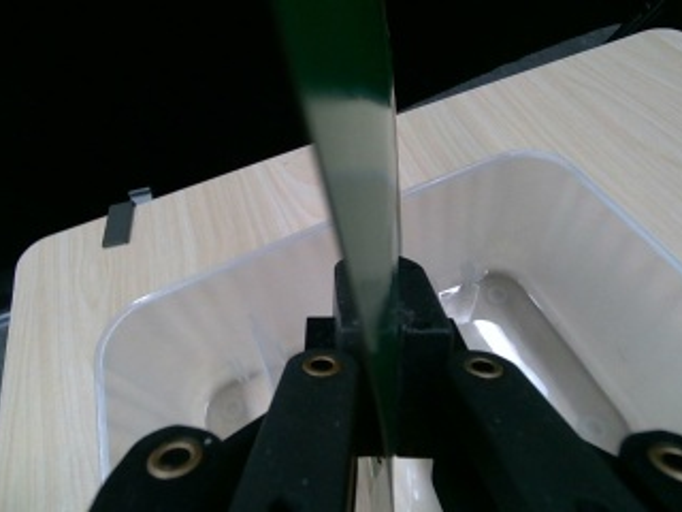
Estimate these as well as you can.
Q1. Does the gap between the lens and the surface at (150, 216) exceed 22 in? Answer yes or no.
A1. no

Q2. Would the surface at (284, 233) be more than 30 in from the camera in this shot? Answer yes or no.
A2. no

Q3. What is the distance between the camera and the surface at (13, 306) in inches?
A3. 13.1 in

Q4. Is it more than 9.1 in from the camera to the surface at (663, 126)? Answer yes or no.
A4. yes

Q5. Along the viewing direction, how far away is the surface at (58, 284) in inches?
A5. 13.4 in

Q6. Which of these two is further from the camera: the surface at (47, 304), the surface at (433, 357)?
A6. the surface at (47, 304)

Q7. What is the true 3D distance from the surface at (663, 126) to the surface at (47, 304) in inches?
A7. 18.8 in

